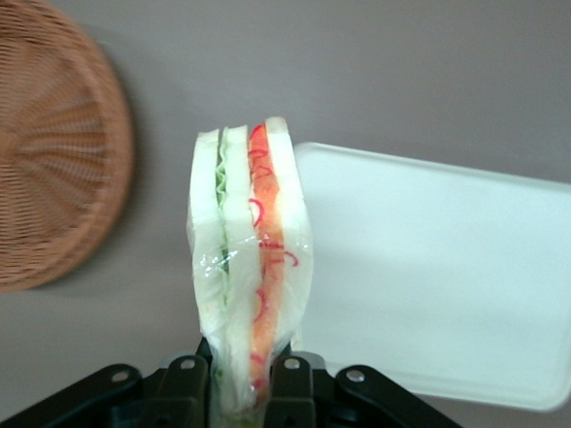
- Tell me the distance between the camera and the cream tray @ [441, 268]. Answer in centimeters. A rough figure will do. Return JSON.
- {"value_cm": 43}
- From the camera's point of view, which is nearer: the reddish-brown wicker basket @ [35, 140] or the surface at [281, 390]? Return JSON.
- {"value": "surface at [281, 390]"}
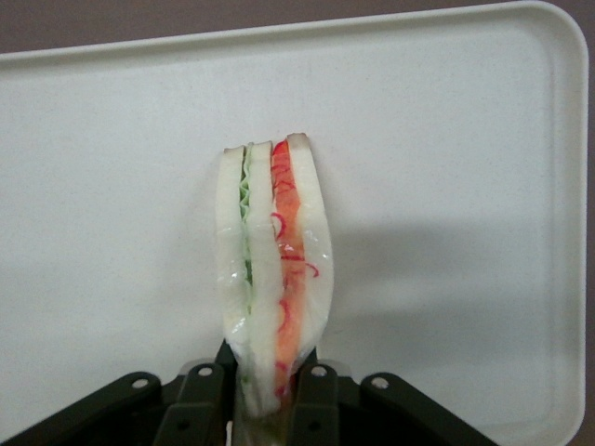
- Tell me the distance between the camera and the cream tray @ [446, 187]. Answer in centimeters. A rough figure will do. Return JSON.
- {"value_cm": 21}
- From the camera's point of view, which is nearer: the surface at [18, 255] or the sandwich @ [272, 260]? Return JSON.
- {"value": "sandwich @ [272, 260]"}
